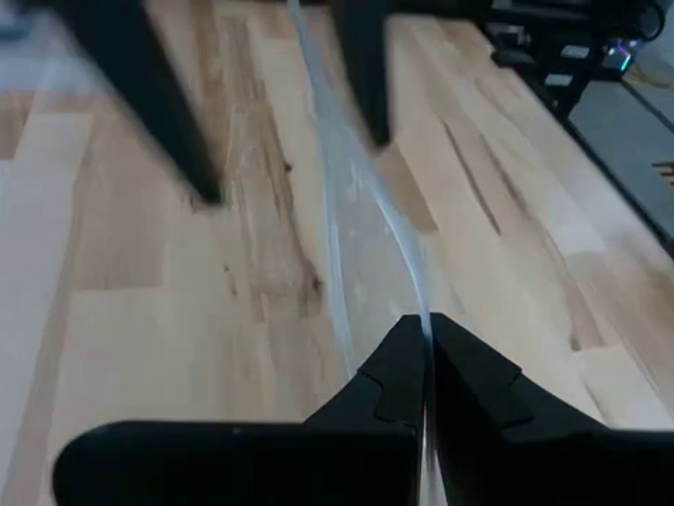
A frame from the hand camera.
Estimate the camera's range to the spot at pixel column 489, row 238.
About 314 mm from the camera.
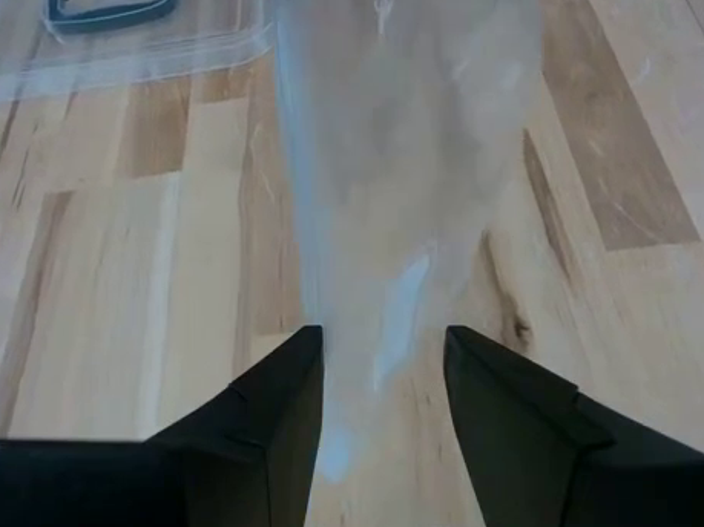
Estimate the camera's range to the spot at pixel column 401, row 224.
About 259 mm from the camera.
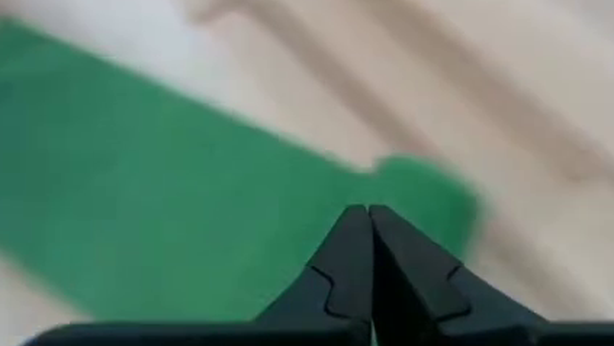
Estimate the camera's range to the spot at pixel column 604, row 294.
About 155 mm from the camera.
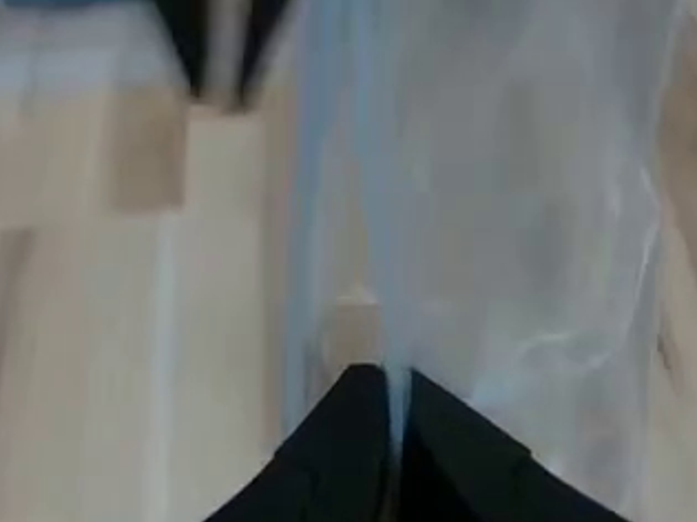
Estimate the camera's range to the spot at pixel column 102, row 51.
About 380 mm from the camera.
